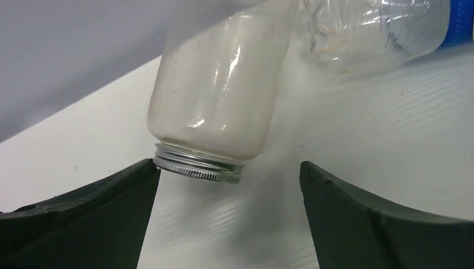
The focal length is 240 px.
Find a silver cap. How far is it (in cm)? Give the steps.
Location: (176, 159)
Opposite edges: (155, 154), (239, 177)
Apparent span = √((239 - 155)² + (177 - 154)²) = 87 px
Actual span ≈ 4.9 cm
Depth = focal length · actual span / apparent span = 240 · 4.9 / 87 = 13.5 cm
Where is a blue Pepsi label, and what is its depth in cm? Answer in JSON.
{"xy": [461, 18], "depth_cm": 11.9}
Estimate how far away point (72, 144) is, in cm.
20.2
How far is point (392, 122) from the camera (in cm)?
16.2
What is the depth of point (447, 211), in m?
0.15
